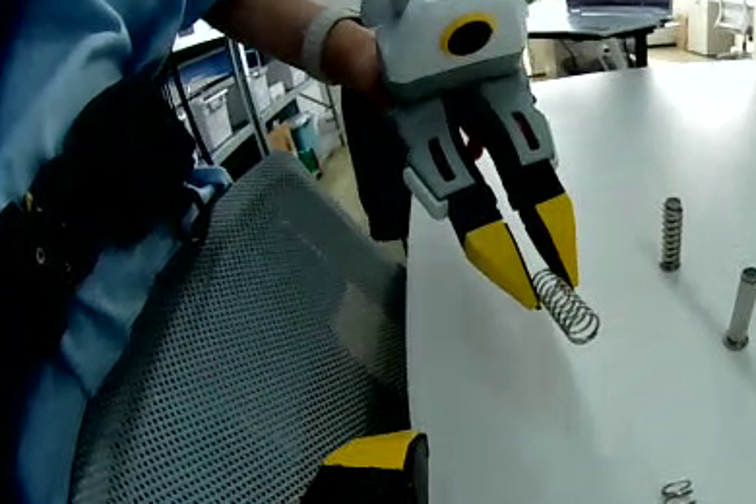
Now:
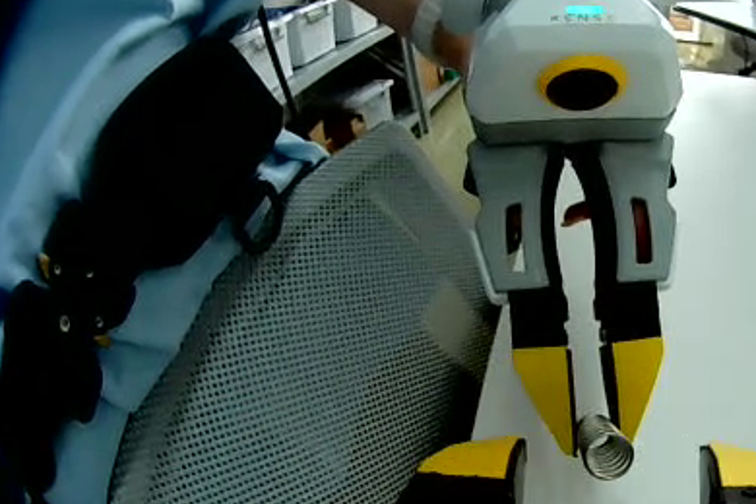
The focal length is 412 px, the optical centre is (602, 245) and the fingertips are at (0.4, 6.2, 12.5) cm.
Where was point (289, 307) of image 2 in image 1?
[221, 303]
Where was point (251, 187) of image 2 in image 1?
[182, 192]
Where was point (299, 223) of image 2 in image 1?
[223, 232]
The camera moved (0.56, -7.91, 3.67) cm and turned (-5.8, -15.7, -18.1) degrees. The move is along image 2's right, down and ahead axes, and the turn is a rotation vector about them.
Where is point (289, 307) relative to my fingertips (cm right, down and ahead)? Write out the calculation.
Same point in image 1: (221, 303)
Lens distortion: too large to triangulate
Depth ≈ 17.3 cm
Right of the camera ≈ -16.8 cm
Down from the camera ≈ 3.3 cm
Offset = (right, down, depth) - fingertips = (-16.8, 3.3, 17.3) - (0.4, 6.2, 12.5) = (-17.2, -2.9, 4.8) cm
Between the fingers? no
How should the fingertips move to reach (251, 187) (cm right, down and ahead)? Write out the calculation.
Same point in image 1: (182, 192)
Lens distortion: too large to triangulate
Depth ≈ 14.2 cm
Right of the camera ≈ -16.8 cm
Down from the camera ≈ -2.8 cm
Offset = (right, down, depth) - fingertips = (-16.8, -2.8, 14.2) - (0.4, 6.2, 12.5) = (-17.2, -9.0, 1.7) cm
Between the fingers? no
